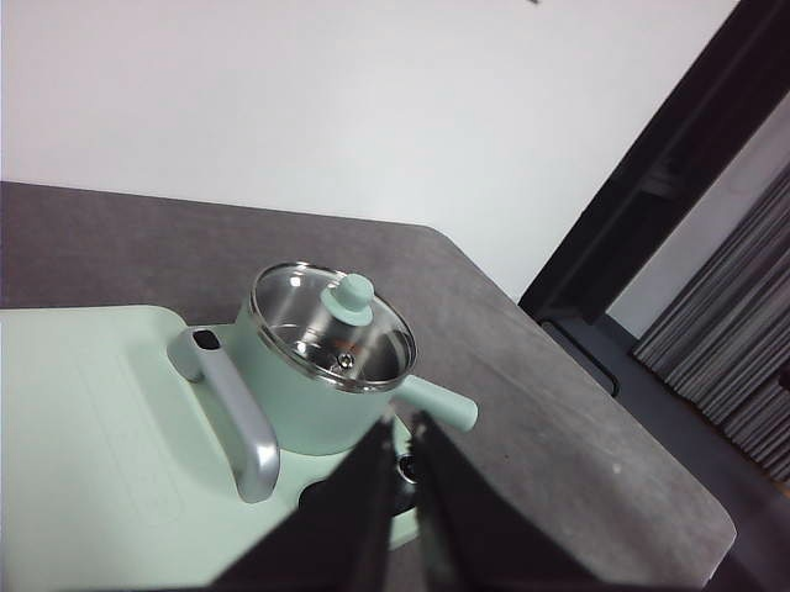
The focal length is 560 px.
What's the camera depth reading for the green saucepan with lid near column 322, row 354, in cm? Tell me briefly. The depth is 45.0 cm.
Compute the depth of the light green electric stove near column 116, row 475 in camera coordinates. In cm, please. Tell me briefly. Roughly 34.3 cm from the viewpoint.
